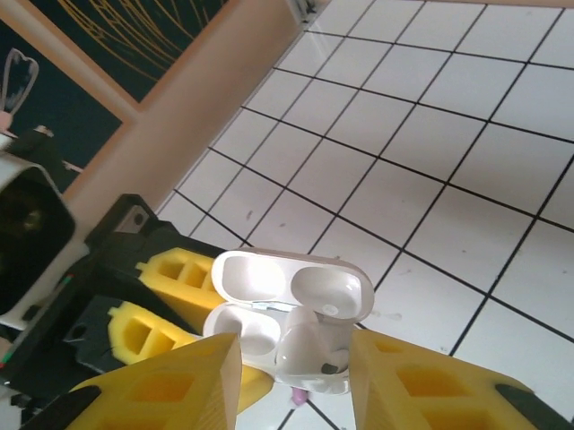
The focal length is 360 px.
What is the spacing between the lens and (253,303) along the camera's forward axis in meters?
0.13

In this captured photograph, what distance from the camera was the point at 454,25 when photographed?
0.54 m

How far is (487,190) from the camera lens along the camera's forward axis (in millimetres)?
404

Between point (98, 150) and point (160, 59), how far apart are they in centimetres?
19.1

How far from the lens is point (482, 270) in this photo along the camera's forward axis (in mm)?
369

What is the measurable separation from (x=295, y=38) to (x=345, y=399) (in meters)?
0.64

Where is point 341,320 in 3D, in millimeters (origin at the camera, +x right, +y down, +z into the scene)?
(19, 36, 124)

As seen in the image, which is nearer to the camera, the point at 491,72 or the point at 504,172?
the point at 504,172

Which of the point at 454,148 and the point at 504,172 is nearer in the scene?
the point at 504,172

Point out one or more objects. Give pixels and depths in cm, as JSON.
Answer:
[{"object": "open lid", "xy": [291, 287], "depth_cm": 12.6}, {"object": "earbud", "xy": [309, 354], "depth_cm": 11.4}]

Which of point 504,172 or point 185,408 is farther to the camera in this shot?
point 504,172

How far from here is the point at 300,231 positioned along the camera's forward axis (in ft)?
1.60

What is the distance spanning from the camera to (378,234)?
43.7cm

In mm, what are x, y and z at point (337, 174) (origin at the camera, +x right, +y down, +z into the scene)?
(72, -63, 504)

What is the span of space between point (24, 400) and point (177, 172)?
0.56 metres

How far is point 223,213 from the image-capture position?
0.56 metres

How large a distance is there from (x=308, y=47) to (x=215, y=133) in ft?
0.78

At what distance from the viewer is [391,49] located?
571 mm
